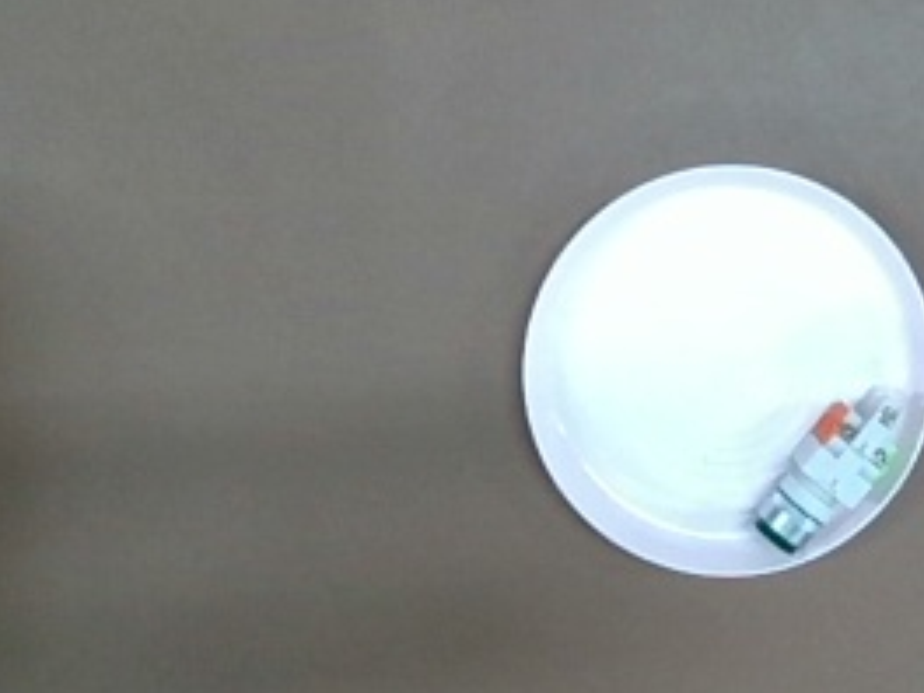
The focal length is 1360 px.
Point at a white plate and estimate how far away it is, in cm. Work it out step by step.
Position in the image: (726, 306)
Endpoints: (637, 555), (822, 186)
Apparent size = sqrt((822 - 637)**2 + (555 - 186)**2) = 413 px
Actual size ~ 18.6 cm
Depth = focal length * actual size / apparent size = 1360 * 18.6 / 413 = 61.2 cm
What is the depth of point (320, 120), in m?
0.603
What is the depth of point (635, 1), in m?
0.597
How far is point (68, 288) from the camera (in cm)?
61.3
